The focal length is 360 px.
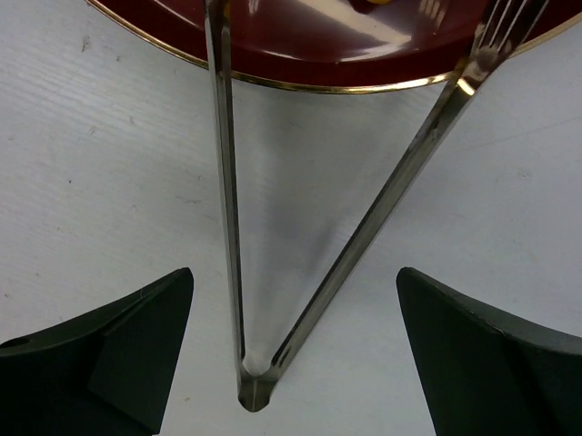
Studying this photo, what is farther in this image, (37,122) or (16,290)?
(16,290)

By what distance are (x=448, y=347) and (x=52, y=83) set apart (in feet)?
0.638

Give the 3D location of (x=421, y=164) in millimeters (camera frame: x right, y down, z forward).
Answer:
(60, -28, 172)

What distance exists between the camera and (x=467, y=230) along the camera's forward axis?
0.187 meters

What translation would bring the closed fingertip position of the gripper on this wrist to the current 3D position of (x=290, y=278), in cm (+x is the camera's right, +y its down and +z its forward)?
(-0.3, 1.3, 5.2)

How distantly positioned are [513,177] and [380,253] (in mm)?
75

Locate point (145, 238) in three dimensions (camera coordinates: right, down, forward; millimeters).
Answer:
(-83, 8, 193)

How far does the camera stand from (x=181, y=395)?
0.243 metres

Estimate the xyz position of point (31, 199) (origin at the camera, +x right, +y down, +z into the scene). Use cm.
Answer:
(-14.0, -1.3, 18.6)

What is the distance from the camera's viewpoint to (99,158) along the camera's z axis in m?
0.176

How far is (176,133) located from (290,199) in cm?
6.3

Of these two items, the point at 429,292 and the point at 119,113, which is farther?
the point at 119,113

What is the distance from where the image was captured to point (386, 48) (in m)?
0.147

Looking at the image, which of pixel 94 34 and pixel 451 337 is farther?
pixel 94 34

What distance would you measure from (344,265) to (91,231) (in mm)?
139

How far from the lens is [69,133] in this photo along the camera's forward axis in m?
0.171

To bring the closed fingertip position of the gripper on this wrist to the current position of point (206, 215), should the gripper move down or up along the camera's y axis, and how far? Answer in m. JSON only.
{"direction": "up", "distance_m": 0.022}

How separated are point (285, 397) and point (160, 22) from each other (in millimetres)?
226

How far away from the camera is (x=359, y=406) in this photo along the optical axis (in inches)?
9.55

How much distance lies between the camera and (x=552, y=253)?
0.191 metres

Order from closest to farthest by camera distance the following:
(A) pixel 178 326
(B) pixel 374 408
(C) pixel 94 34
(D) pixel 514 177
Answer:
(A) pixel 178 326 → (C) pixel 94 34 → (D) pixel 514 177 → (B) pixel 374 408

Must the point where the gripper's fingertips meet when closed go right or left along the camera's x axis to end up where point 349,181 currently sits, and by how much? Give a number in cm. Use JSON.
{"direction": "right", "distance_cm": 2.7}

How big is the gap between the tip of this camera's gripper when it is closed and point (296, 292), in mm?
60

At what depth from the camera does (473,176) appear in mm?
175

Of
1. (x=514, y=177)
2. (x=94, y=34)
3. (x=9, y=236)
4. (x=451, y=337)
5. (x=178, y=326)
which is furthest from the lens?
(x=9, y=236)

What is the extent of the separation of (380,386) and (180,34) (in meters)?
0.229

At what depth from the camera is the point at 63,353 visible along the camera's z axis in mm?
67
